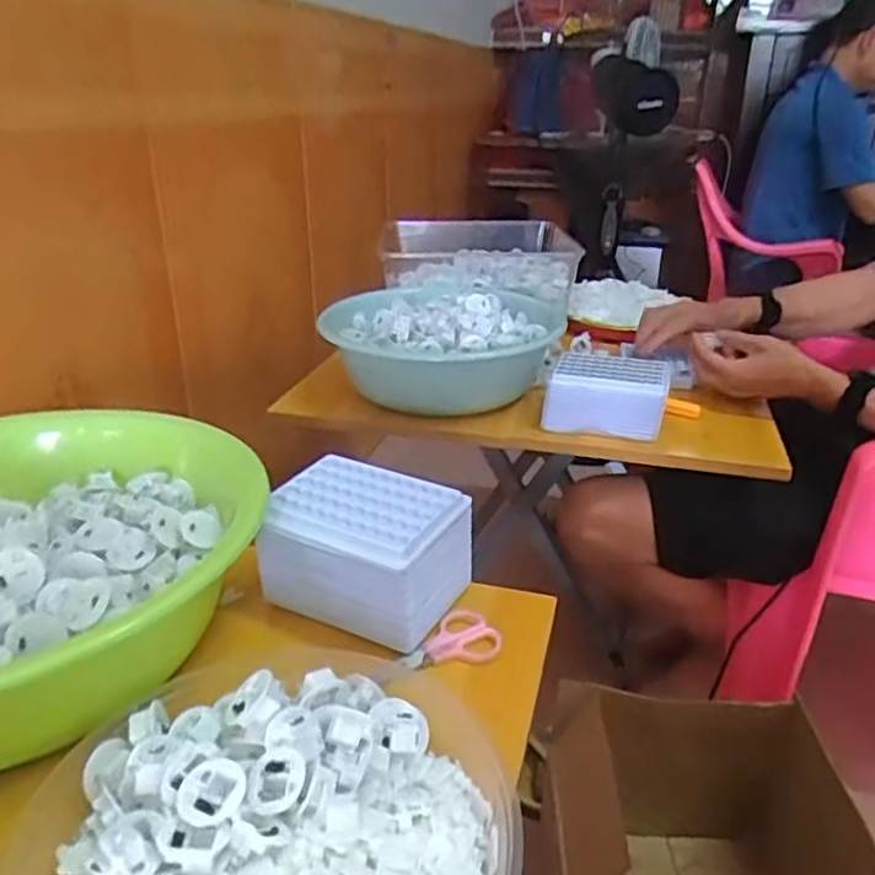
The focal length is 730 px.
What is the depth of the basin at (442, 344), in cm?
92.1
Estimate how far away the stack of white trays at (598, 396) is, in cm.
83.3
